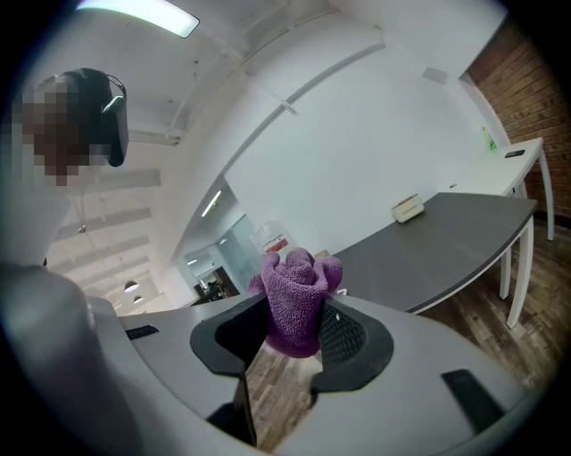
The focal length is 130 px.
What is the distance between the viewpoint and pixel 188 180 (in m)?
1.669

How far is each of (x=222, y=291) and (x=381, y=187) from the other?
94.40 inches

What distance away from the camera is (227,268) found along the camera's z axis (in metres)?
4.207

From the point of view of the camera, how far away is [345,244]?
1059 mm

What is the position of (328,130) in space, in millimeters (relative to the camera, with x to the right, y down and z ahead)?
(308, -759, 919)

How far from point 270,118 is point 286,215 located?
3.104 feet

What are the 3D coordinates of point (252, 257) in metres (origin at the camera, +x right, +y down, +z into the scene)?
(-1.131, 0.971, 3.850)

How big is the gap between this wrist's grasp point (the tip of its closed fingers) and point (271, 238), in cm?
95.9

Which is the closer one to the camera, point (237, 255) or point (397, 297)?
point (397, 297)

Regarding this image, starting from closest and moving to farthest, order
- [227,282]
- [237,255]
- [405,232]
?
1. [405,232]
2. [227,282]
3. [237,255]

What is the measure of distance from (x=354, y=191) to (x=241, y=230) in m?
3.430

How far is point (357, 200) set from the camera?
37.68 inches

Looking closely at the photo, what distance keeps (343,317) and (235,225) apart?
4091mm

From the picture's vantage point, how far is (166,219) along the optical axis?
2.269 meters

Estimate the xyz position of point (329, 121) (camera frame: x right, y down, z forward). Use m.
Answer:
(0.317, -0.835, 0.896)

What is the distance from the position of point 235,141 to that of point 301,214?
1.044m

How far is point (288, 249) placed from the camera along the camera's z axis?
107.1 centimetres

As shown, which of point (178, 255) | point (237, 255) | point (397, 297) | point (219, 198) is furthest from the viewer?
point (237, 255)

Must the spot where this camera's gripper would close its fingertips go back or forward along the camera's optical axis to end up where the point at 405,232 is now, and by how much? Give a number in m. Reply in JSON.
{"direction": "forward", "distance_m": 0.544}

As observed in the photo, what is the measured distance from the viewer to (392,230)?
790 mm

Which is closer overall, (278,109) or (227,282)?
(278,109)

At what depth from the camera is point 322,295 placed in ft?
0.285

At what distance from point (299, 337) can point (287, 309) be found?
0.028 m

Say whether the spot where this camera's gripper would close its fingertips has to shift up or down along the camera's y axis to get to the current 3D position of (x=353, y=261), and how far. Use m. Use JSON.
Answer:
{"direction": "down", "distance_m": 0.176}

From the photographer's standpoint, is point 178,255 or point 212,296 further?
point 178,255

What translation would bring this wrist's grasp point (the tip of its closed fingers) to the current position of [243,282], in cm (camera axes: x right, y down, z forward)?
(-153.8, 184.4, 398.2)

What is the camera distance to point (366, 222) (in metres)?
0.962
